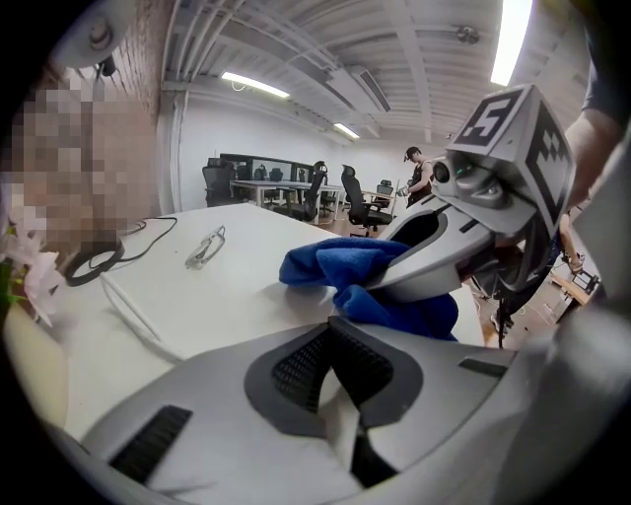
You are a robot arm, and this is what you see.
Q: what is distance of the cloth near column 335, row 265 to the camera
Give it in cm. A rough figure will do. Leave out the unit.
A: 11
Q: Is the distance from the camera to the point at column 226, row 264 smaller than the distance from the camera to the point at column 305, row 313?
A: No
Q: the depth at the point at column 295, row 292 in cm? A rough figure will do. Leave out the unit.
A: 17
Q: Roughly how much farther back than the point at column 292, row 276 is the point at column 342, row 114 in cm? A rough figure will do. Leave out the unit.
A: 324
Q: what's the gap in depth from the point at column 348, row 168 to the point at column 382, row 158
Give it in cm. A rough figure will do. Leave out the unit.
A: 225
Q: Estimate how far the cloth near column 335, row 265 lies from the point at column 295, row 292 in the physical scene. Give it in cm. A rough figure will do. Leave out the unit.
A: 9
